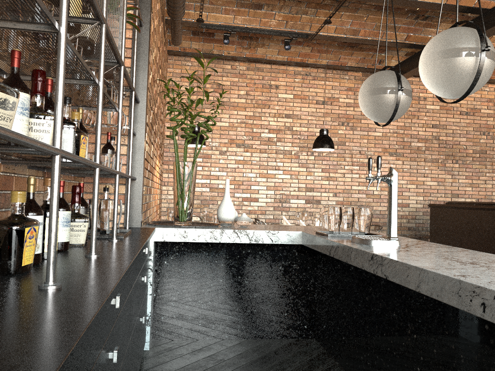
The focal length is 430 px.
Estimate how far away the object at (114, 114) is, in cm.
259.1
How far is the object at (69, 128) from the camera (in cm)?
180.0
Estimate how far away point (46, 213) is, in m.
1.55
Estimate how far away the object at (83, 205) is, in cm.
214.2
